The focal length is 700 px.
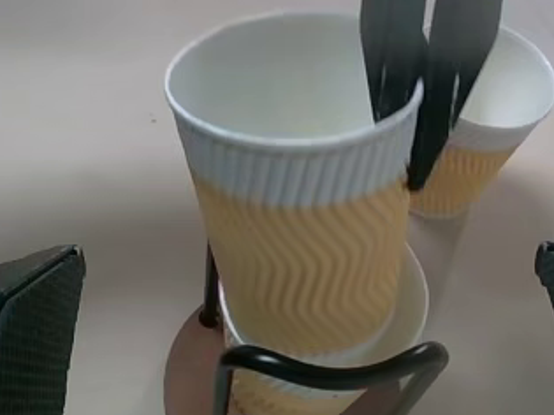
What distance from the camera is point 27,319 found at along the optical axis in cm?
7.7

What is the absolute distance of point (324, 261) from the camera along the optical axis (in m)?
0.184

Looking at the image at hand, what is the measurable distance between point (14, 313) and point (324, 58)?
15.0 cm

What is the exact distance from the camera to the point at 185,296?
0.327 meters

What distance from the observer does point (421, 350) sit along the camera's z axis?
0.202 meters

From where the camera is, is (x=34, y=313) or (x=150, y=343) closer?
(x=34, y=313)

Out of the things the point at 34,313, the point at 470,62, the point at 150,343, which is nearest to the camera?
the point at 34,313

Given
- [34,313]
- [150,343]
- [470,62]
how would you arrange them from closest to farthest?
[34,313] < [470,62] < [150,343]

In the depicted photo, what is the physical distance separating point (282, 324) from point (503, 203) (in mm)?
216

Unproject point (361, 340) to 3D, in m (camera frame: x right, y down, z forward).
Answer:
(0.026, 0.041, 0.214)

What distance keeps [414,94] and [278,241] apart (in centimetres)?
5.0

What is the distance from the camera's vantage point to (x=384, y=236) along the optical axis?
0.617 feet

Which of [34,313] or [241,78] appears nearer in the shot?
[34,313]

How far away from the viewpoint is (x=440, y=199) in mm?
359

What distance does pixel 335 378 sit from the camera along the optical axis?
0.191 meters

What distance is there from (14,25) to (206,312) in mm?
233

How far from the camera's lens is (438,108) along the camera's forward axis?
17.6 centimetres

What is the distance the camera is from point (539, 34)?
46.2 centimetres

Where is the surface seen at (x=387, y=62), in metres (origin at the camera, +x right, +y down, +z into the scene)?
(0.028, -0.036, 0.175)

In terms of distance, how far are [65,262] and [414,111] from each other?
103 mm

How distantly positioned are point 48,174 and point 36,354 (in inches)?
11.65

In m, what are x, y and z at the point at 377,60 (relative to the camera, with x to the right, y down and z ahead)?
(0.025, -0.037, 0.176)
